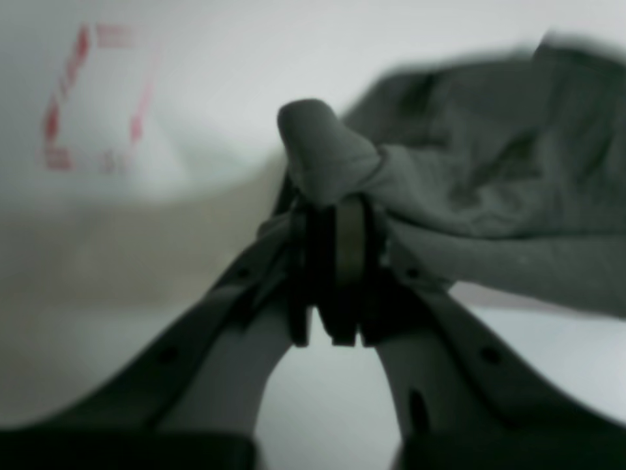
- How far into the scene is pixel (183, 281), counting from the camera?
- ~27.0 cm
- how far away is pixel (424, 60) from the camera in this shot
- ~32.3 cm
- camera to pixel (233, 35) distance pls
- ~36.2 cm
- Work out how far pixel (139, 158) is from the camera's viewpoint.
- ~31.6 cm
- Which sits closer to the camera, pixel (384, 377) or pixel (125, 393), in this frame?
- pixel (125, 393)
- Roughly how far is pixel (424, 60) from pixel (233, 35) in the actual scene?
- ~19.0 cm
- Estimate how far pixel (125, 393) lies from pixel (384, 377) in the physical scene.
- ~20.6 cm
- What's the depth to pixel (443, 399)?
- ~6.5 cm
